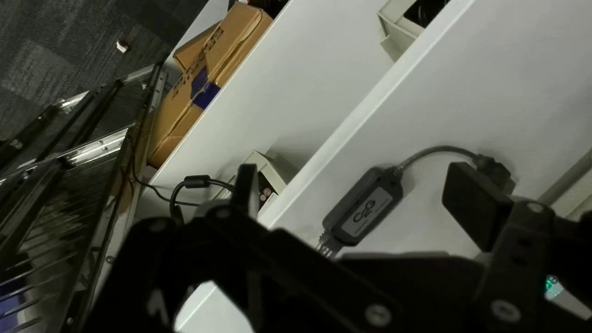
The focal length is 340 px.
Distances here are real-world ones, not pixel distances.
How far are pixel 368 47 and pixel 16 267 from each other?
0.536 meters

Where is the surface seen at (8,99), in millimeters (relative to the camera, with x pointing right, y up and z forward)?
(-1150, 250, 1337)

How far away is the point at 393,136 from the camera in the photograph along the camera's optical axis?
19.5 centimetres

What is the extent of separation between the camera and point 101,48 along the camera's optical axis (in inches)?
52.79

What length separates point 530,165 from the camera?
24.0cm

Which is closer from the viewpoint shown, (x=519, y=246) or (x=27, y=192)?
(x=519, y=246)

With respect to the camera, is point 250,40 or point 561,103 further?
point 250,40

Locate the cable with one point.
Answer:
(366, 213)

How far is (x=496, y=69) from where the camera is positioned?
19.3 centimetres

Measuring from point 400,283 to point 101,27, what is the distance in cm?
155.9

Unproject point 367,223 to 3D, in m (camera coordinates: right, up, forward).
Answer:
(0.042, -0.037, 0.207)

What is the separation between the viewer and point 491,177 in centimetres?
22.3

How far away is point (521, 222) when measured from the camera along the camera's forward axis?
0.103 m

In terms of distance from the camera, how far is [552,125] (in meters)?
0.228

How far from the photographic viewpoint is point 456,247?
26.1cm

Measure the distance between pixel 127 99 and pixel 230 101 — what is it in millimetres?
636

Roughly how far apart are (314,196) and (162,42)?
55.79 inches
